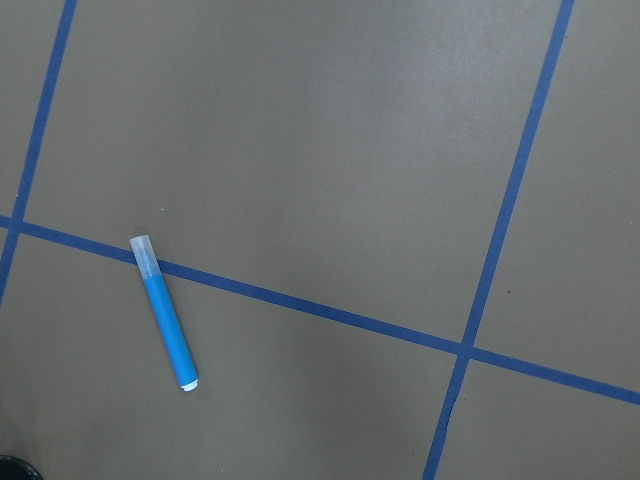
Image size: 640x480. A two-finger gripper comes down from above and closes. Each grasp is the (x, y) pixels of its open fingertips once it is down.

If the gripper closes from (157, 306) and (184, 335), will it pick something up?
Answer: No

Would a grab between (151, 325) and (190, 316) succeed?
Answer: Yes

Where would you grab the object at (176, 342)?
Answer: [[147, 318], [187, 304]]

